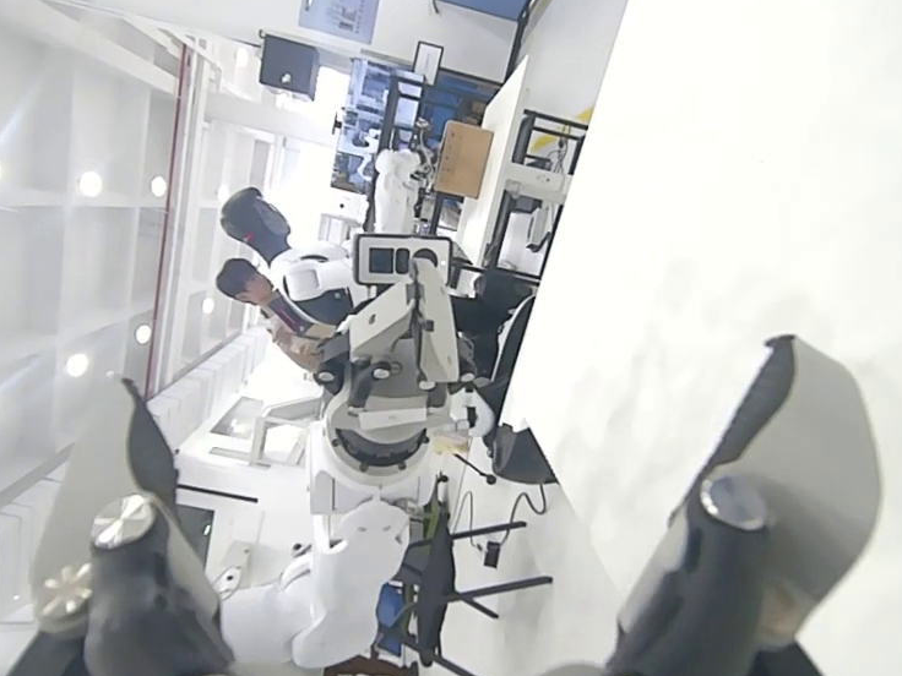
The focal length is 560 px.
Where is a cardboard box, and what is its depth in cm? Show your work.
Location: (462, 156)
Endpoints: (454, 194), (470, 125)
Span in pixels = sqrt((470 - 454)**2 + (194 - 125)**2) = 71 px
True span ~ 22.4 cm
Distance from the camera = focal length * true span / span in pixels = 560 * 22.4 / 71 = 176.7 cm
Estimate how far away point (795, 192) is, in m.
0.28
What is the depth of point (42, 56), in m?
3.71
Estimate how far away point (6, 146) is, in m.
3.62
